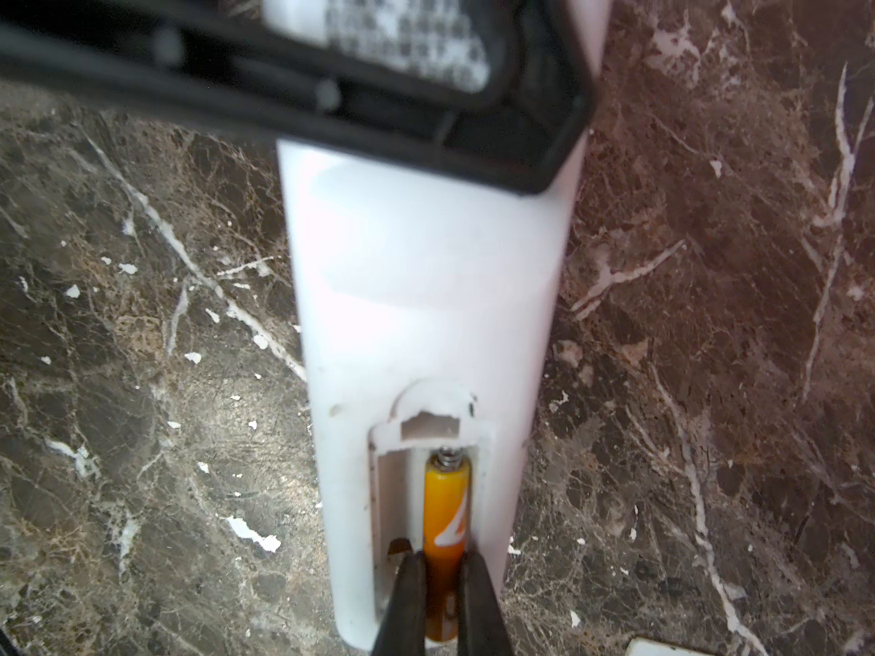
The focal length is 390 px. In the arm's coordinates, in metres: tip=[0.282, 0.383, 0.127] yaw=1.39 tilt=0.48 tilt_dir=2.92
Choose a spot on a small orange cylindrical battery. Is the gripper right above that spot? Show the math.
Small orange cylindrical battery: pixel (448, 465)
Spot straight below the gripper: (429, 457)
Error right in the image ~ 0.003 m
Error up in the image ~ 0.029 m, after correcting for the viewing angle (in raw pixels, the point is below the landing spot)
Image right, in the arm's axes = (cos(yaw), sin(yaw)) = (cos(1.39), sin(1.39)) = (0.180, 0.984)
Image up, in the arm's axes = (-sin(yaw), cos(yaw)) = (-0.984, 0.180)
Move = error right * image right + error up * image up = 0.003 * (0.180, 0.984) + 0.029 * (-0.984, 0.180) = (-0.028, 0.008) m
New position = tip + move = (0.282, 0.383) + (-0.028, 0.008) = (0.254, 0.391) m
Distance to move = sqrt((-0.028)**2 + 0.008**2) = 0.029 m
Lined up (within 0.02 m)? 0.029 >= 0.02, so no
